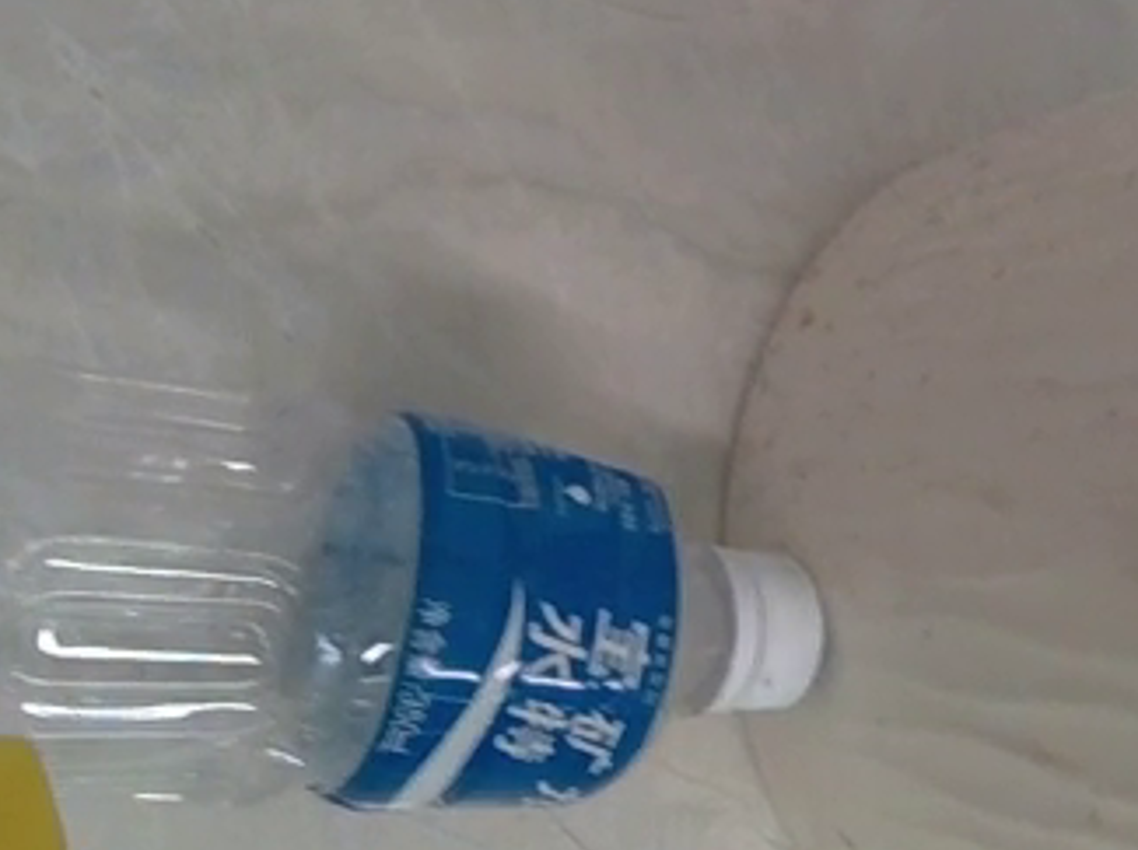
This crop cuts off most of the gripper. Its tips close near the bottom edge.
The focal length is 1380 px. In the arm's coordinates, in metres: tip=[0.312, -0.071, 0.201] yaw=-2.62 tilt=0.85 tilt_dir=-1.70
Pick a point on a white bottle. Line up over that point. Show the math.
White bottle: pixel (218, 599)
Going straight down, the gripper lands at: (149, 654)
Gap right in the image ≈ 0.011 m
Gap up in the image ≈ 0.009 m
Image right, in the arm's axes = (cos(yaw), sin(yaw)) = (cos(-2.62), sin(-2.62)) = (-0.867, -0.498)
Image up, in the arm's axes = (-sin(yaw), cos(yaw)) = (0.498, -0.867)
Move = gap right · image right + gap up · image up = 0.011 · (-0.867, -0.498) + 0.009 · (0.498, -0.867) = (-0.005, -0.013) m
Target = tip + move = (0.312, -0.071) + (-0.005, -0.013) = (0.307, -0.084) m
Distance to move = √((-0.005)² + (-0.013)²) = 0.014 m
Lined up to begin with (within 0.02 m)? 0.014 < 0.02, so yes
